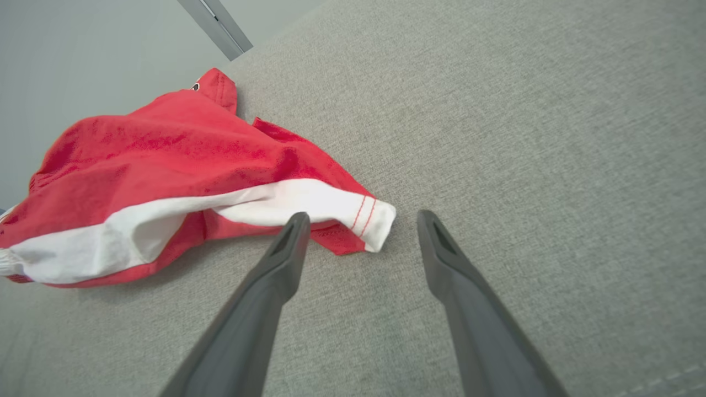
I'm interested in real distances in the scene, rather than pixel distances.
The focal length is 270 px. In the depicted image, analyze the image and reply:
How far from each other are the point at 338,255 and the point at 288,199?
0.130ft

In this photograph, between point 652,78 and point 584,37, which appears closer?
point 652,78

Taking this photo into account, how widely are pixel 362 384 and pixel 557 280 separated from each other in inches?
3.67

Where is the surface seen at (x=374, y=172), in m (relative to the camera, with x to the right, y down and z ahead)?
(0.014, -0.015, 0.160)

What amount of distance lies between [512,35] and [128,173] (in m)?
0.265

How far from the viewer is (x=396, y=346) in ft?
0.397

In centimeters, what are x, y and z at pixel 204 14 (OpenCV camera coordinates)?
(-33.7, -42.3, 60.8)

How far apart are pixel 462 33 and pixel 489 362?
20.7cm

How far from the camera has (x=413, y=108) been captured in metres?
0.172

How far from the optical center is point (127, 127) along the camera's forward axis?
7.94 inches

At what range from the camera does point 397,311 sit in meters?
0.126

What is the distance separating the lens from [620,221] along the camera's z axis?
0.106m

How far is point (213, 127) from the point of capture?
0.183m

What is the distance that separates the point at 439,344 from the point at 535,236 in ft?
0.202

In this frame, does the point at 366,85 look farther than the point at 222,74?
No

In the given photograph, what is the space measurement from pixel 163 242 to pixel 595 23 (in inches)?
11.38

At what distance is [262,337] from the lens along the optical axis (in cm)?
6.6

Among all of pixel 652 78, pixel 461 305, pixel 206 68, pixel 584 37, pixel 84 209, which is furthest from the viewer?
pixel 206 68

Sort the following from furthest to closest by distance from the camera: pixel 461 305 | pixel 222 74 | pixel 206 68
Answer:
pixel 206 68 > pixel 222 74 > pixel 461 305

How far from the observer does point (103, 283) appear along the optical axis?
17.7 centimetres

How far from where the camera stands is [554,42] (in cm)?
15.6

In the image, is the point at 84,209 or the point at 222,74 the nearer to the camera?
the point at 84,209

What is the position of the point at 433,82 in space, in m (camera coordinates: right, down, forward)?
(0.053, -0.075, 0.176)
